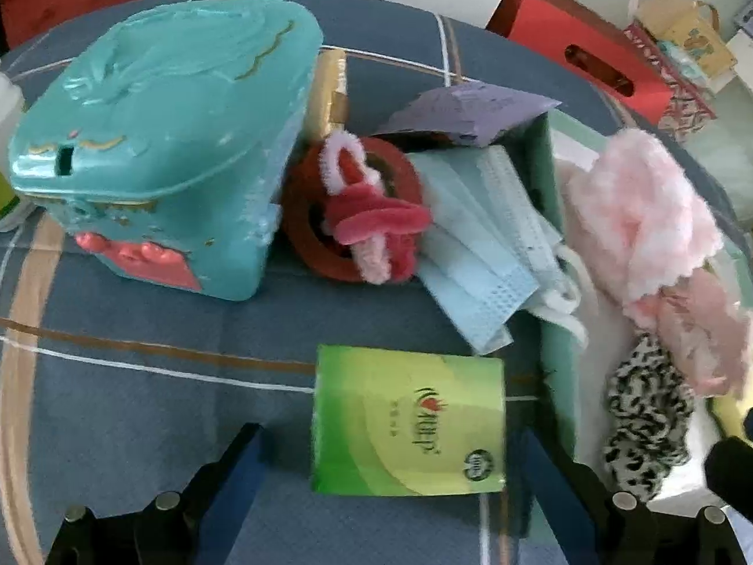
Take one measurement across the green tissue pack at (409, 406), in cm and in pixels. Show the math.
True span: about 4.5 cm
Opposite edges: (407, 495), (411, 353)
Span in the image = sqrt((411 - 407)^2 + (495 - 353)^2) = 142 px
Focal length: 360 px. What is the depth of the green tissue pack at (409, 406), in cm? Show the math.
Distance from the camera = focal length * true span / span in the image = 360 * 4.5 / 142 = 11.4 cm
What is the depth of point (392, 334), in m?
0.137
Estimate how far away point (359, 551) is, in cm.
11.0
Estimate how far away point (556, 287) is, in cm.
12.5
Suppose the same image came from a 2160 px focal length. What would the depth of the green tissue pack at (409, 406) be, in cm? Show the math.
Distance from the camera = focal length * true span / span in the image = 2160 * 4.5 / 142 = 68.5 cm
